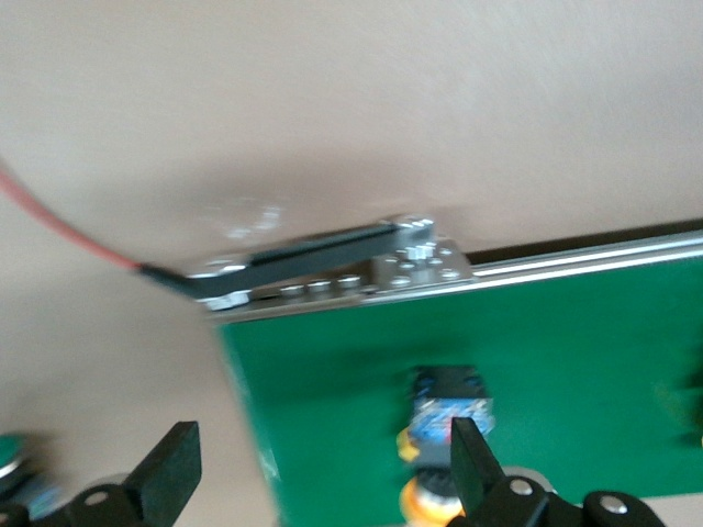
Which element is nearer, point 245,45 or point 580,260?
point 580,260

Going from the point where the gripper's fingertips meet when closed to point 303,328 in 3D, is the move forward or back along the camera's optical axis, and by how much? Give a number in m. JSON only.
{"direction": "forward", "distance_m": 0.048}

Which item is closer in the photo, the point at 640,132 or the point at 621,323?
the point at 621,323

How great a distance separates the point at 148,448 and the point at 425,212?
0.277 m

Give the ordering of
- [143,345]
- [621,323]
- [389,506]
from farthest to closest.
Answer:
[143,345], [389,506], [621,323]

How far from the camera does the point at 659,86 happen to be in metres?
0.232

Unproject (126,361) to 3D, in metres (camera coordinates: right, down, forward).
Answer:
(-0.162, 0.067, 0.301)

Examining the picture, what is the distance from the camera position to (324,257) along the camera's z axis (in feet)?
0.711

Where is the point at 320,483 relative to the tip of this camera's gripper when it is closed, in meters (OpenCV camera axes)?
(-0.010, 0.064, 0.083)

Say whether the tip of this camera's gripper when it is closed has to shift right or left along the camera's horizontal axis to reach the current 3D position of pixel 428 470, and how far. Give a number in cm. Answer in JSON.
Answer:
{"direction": "right", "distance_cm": 4.7}

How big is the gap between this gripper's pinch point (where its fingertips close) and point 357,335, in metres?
0.057

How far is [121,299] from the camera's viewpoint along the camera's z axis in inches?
11.16

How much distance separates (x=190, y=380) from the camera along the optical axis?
306mm

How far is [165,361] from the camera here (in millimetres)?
300

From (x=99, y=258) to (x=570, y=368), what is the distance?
0.286m

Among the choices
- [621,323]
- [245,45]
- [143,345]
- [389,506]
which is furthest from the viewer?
[143,345]

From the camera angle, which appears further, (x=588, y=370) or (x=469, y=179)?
(x=469, y=179)

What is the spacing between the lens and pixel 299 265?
8.44 inches

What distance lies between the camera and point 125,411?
0.316m

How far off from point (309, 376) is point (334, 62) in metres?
0.169

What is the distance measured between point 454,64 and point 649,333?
170mm

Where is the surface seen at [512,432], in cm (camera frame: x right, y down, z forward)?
(8.5, 8.8, 22.9)

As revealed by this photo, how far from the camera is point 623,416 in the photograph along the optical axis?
8.78 inches

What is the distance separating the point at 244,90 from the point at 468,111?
0.126m

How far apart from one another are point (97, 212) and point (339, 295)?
16.9cm

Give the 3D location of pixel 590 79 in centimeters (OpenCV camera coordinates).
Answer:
(12.9, -10.4, 23.1)

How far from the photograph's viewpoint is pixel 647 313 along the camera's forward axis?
0.202m
